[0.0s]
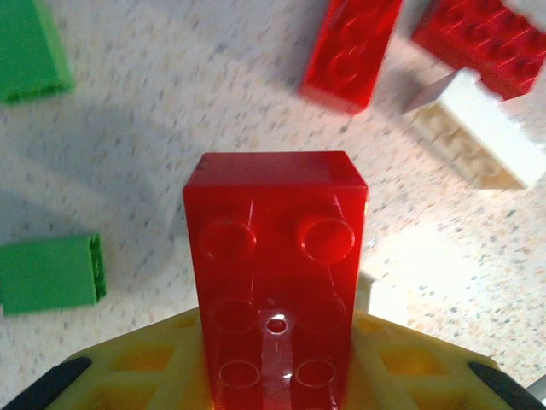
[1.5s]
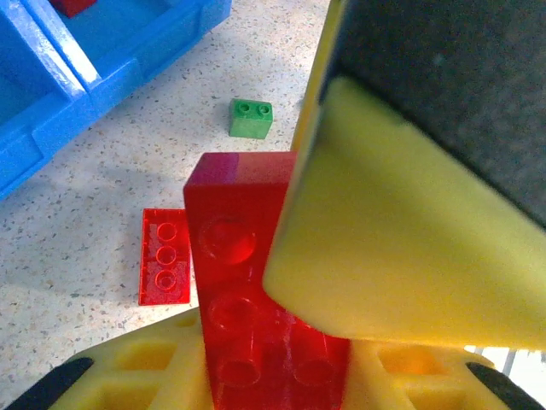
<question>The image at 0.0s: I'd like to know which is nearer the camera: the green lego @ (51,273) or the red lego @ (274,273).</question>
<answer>The red lego is closer to the camera.</answer>
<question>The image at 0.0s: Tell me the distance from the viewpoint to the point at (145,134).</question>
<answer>Approximately 161 millimeters.</answer>
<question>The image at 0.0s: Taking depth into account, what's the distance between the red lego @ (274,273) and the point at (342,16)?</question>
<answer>It comes to 136 millimeters.</answer>
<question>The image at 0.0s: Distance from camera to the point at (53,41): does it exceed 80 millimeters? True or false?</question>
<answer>true</answer>
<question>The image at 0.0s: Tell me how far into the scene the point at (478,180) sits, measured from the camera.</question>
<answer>Approximately 180 millimeters.</answer>
